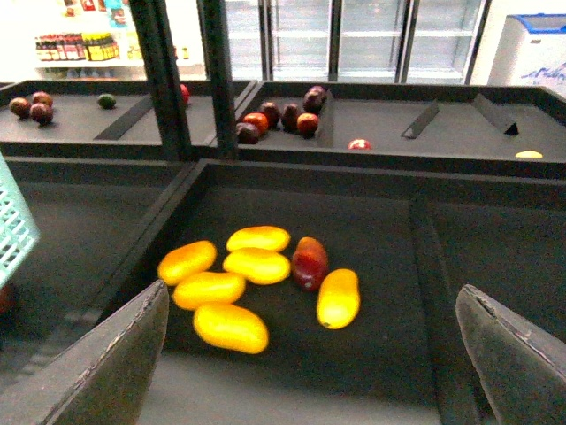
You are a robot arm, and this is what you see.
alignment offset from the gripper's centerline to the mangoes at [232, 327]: left by 3.3 in and down by 13.0 in
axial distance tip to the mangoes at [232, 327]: 11.5 in
